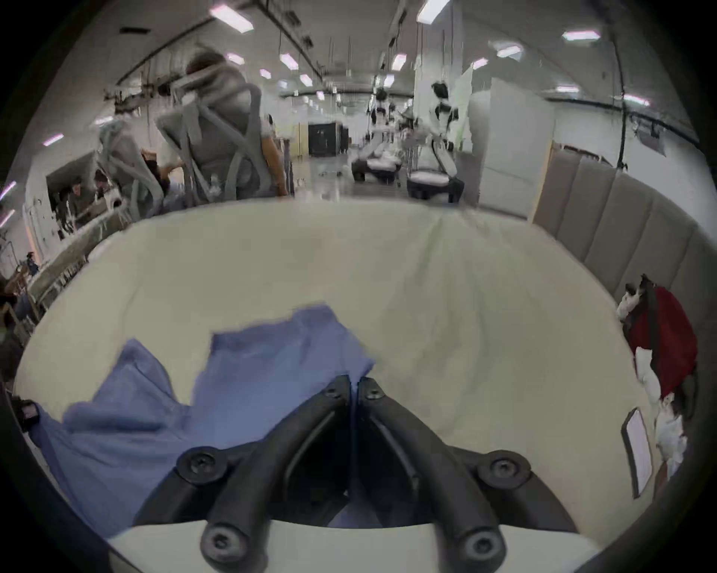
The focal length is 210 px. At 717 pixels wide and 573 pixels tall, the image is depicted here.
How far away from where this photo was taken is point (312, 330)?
238 millimetres

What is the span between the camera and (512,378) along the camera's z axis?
19.3cm

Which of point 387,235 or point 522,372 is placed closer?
point 522,372

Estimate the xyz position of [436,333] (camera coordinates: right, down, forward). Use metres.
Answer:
(0.097, 0.058, 0.249)

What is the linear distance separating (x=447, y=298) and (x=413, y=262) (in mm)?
101

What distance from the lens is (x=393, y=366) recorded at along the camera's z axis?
0.215 m

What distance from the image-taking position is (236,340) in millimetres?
222

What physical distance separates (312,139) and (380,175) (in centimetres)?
442.0

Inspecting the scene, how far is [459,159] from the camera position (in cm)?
255.3

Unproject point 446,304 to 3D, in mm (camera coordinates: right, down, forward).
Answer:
(128, 25, 291)

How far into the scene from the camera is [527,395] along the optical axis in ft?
0.565

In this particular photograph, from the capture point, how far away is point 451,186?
7.068ft

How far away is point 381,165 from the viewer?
9.423ft

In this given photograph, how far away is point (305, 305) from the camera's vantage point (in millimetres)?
280

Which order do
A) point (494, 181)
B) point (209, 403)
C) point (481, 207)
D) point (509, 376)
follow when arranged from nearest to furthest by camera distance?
1. point (209, 403)
2. point (509, 376)
3. point (494, 181)
4. point (481, 207)

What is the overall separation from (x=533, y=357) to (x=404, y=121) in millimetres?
2755

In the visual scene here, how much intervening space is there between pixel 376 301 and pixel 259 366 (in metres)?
0.172

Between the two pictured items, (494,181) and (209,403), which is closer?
(209,403)

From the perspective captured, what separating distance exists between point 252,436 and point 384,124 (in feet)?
11.201

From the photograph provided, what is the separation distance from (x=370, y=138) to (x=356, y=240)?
10.516 feet

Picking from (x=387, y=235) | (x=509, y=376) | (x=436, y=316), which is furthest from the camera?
(x=387, y=235)

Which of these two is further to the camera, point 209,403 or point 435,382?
point 435,382

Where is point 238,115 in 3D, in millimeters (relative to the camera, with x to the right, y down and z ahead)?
(-487, -690, 579)
